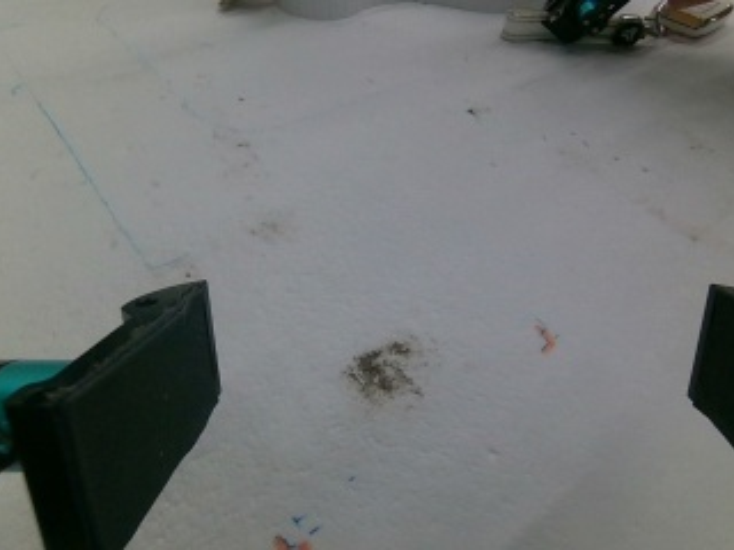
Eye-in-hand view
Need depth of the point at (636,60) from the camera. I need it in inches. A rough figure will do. about 12 in
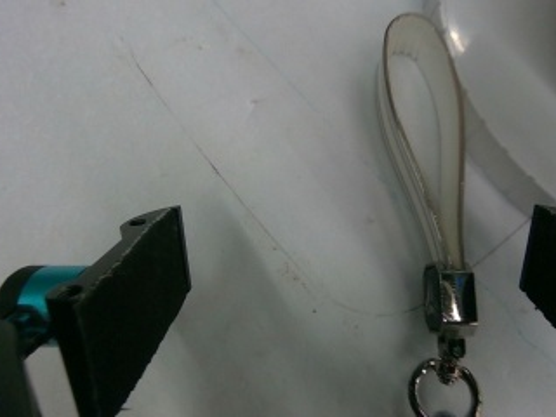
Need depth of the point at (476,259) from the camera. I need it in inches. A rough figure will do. about 4 in
